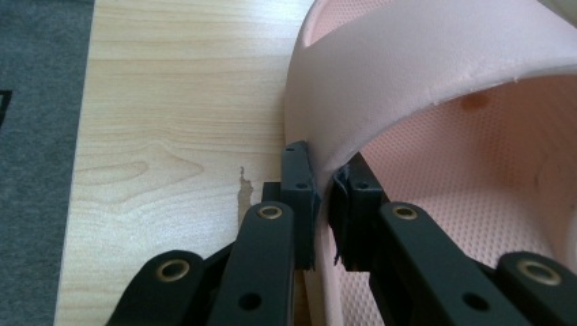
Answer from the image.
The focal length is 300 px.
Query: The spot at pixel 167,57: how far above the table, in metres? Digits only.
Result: 0.000
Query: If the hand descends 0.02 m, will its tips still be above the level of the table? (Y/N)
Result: Y.
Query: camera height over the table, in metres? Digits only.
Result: 0.137
